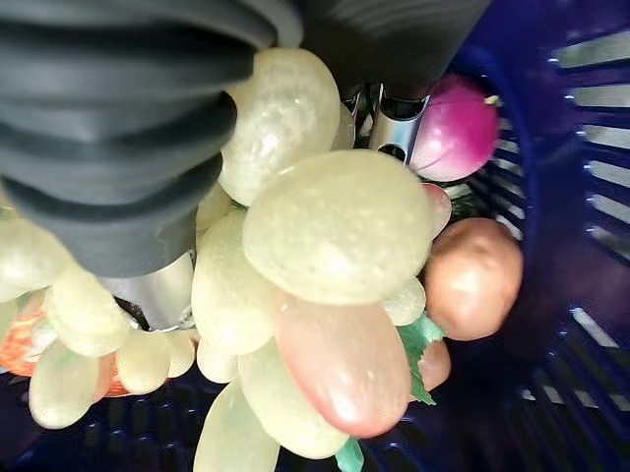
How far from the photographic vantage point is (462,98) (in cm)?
18.4

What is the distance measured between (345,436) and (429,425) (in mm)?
193

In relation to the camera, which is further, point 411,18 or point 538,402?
point 538,402

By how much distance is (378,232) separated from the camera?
63mm

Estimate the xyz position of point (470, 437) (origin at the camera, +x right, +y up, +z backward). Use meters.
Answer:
(0.117, -0.127, -0.219)

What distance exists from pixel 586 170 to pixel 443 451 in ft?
0.631

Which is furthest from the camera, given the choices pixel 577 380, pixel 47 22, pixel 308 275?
pixel 577 380

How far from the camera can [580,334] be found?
0.578ft

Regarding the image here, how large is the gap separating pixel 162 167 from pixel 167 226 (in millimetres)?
13

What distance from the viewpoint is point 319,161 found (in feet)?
0.221

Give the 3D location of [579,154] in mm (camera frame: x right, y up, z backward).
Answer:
(137, 49, -154)

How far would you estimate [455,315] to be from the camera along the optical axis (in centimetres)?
22.8

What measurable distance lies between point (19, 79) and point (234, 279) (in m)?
0.050

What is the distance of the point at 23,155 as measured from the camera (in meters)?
0.044

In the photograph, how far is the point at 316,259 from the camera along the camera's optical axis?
62 mm

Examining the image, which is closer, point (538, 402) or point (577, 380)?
point (577, 380)

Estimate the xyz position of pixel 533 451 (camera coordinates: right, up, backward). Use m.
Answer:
(0.141, -0.120, -0.190)

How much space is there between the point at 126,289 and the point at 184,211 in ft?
0.077

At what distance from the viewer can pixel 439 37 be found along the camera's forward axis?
77 millimetres

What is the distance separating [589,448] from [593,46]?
0.624 feet

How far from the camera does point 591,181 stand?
15.2 cm

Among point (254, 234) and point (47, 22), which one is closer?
point (47, 22)

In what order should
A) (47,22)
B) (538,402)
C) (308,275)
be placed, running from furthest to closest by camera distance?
1. (538,402)
2. (308,275)
3. (47,22)
